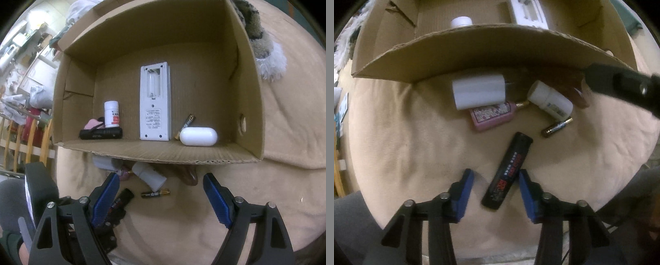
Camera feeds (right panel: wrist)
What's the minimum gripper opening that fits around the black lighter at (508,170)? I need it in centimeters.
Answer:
2.0 centimeters
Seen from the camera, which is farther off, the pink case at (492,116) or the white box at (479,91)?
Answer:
The pink case
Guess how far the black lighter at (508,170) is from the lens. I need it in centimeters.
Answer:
11.2 centimeters
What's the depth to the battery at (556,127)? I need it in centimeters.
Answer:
12.5 centimeters
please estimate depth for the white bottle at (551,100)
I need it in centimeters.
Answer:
11.0 centimeters
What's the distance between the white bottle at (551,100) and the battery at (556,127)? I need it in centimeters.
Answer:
3.2 centimeters
